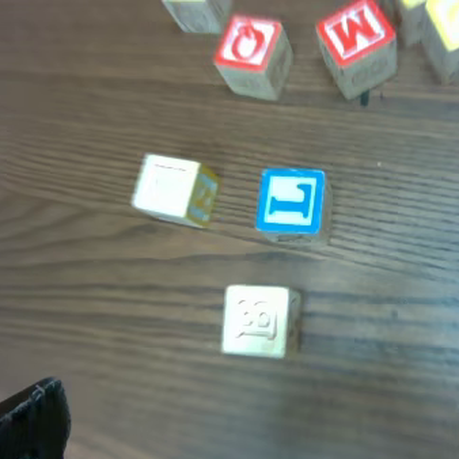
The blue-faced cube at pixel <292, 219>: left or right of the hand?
Right
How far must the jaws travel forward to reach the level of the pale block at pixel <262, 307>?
~9.5 cm
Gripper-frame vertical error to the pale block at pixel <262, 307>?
Down 3.7 cm
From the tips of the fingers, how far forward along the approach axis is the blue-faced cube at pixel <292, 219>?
~11.4 cm
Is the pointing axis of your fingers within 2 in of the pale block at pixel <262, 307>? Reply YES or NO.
YES
